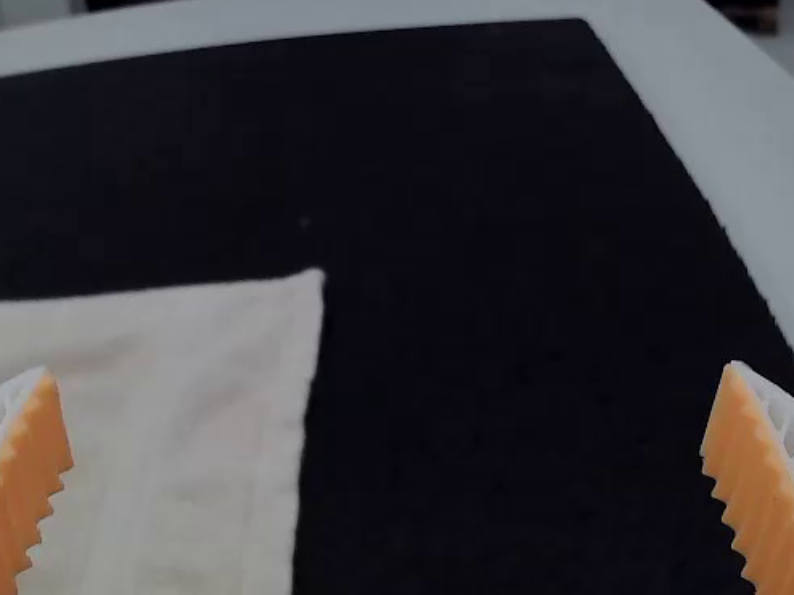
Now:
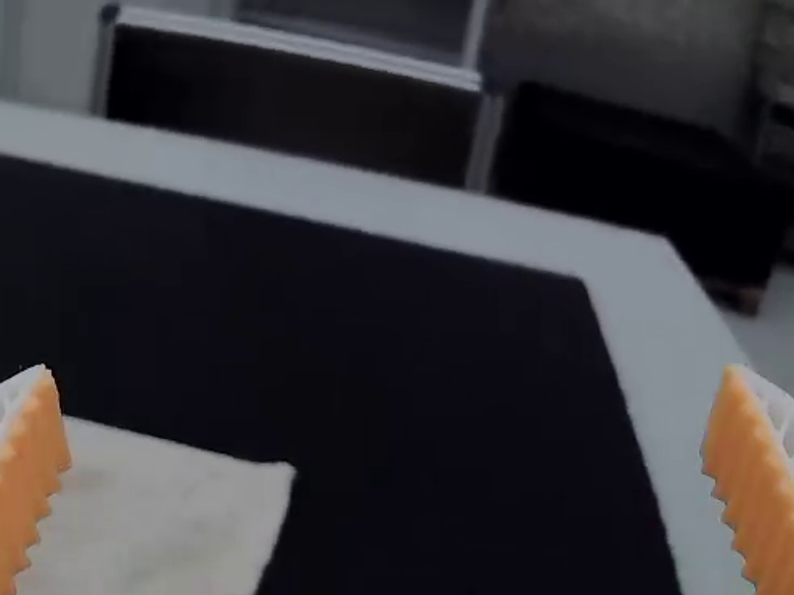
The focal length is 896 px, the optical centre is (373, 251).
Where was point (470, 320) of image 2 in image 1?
[478, 83]
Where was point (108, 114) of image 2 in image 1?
[86, 10]
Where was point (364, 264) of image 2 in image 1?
[360, 60]
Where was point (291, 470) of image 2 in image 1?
[321, 275]
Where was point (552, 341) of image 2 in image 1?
[566, 83]
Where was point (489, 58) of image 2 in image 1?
out of view
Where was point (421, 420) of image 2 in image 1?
[448, 189]
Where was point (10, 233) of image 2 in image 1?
[4, 144]
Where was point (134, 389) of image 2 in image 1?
[150, 245]
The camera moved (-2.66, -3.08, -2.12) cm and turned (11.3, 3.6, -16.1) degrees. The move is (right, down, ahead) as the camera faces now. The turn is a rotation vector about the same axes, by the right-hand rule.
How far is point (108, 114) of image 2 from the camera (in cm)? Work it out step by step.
Same point in image 1: (86, 10)
Lens distortion: too large to triangulate
Depth ≈ 171.8 cm
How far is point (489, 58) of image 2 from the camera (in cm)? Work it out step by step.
Same point in image 1: out of view, so can't triangulate
Depth ≈ 398.7 cm
